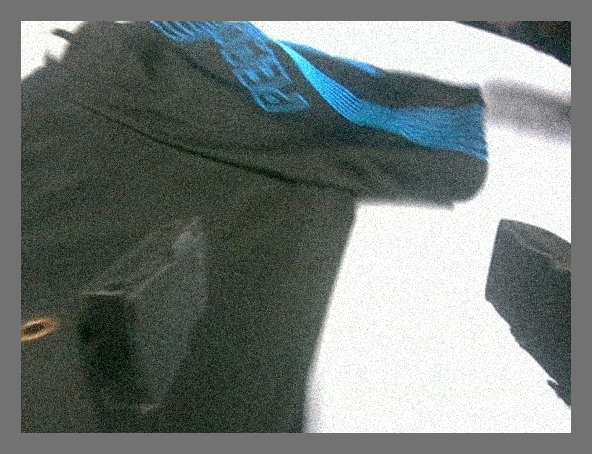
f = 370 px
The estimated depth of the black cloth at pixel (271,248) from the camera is 0.211 metres.
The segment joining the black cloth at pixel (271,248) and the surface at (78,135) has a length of 0.154 metres.
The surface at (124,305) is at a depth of 0.066 metres.
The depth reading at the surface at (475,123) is 0.304 metres.
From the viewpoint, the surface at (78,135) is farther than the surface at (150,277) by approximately 0.179 metres.
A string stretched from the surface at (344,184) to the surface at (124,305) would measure 0.197 metres.
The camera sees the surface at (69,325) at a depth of 0.067 metres.
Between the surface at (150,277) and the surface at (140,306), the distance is 0.007 metres.
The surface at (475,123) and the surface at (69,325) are 0.321 metres apart.
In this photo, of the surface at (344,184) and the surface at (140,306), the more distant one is the surface at (344,184).
